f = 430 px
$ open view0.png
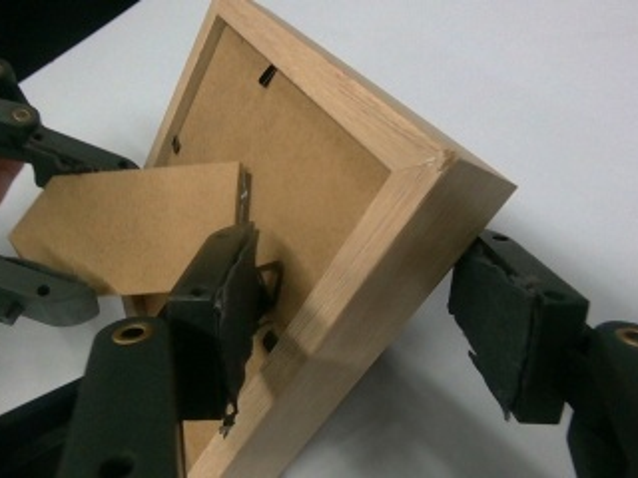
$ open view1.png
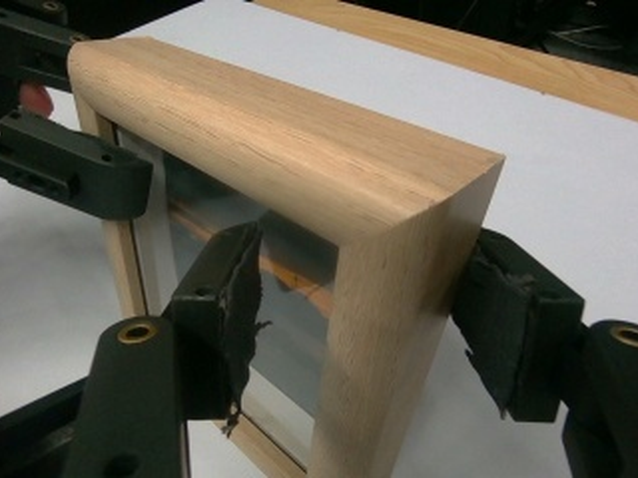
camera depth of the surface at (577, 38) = 155 cm.
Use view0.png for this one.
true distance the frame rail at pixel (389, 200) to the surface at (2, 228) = 28 cm.
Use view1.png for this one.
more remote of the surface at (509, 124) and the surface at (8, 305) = The surface at (509, 124).
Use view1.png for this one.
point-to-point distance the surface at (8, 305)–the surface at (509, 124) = 31 cm.
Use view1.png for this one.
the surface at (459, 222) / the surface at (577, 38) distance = 187 cm.
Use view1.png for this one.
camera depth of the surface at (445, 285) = 8 cm.
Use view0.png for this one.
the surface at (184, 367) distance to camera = 7 cm.
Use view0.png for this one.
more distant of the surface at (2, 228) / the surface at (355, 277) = The surface at (2, 228).
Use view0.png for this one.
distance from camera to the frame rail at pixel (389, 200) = 7 cm.
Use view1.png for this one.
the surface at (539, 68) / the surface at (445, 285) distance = 36 cm.
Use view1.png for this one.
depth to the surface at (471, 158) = 7 cm.
